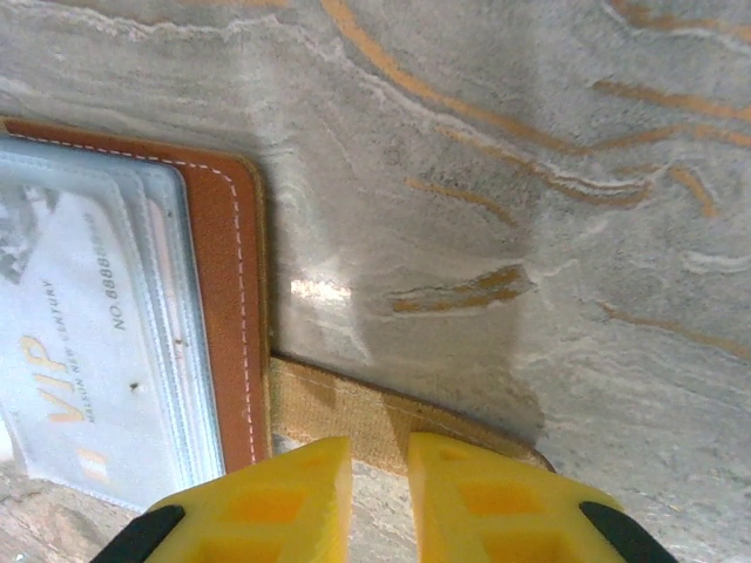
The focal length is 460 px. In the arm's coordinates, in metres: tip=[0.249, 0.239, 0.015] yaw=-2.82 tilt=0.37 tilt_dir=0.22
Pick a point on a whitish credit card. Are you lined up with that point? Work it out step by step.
Whitish credit card: pixel (82, 340)
Spot straight below the gripper: (386, 447)
Error right in the picture: about -0.064 m
Error up in the picture: about 0.021 m
Picture right, in the arm's axes = (cos(yaw), sin(yaw)) = (cos(-2.82), sin(-2.82)) = (-0.949, -0.316)
Picture up, in the arm's axes = (-sin(yaw), cos(yaw)) = (0.316, -0.949)
Move = error right * picture right + error up * picture up = -0.064 * (-0.949, -0.316) + 0.021 * (0.316, -0.949) = (0.067, 0.000) m
New position = tip + move = (0.249, 0.239) + (0.067, 0.000) = (0.316, 0.239) m
Distance to move = sqrt(0.067^2 + 0.000^2) = 0.067 m
Lined up (within 0.02 m)? 0.067 >= 0.02, so no
